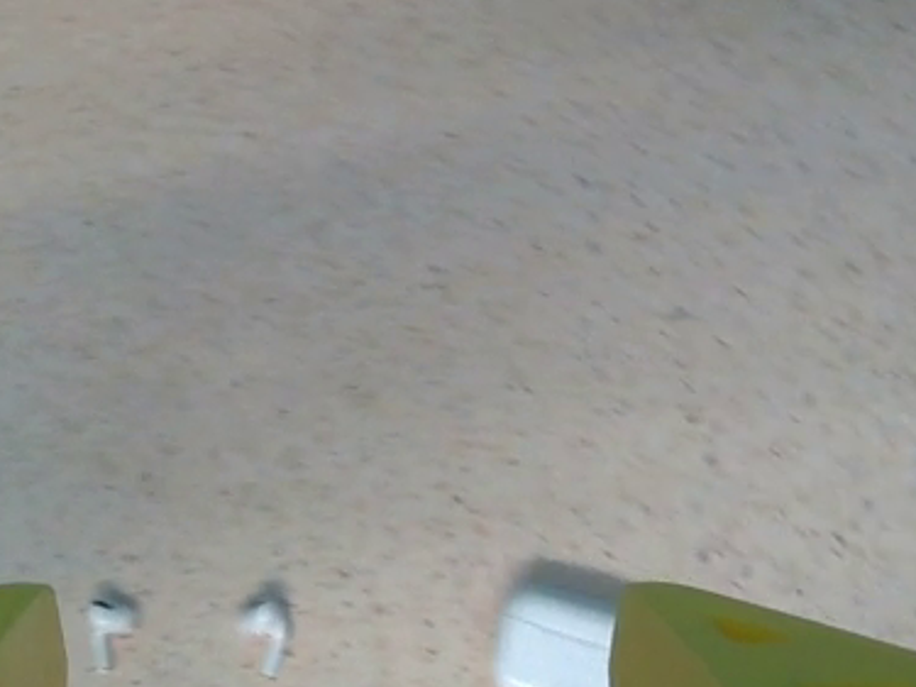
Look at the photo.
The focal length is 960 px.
Query: gripper needs to line up with the earbud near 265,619. which way should it move sideways, left or right?
Result: Left.
Query: Which side of the frame should the white charging case near 553,639 be slid toward to align with the gripper?
Result: Left.
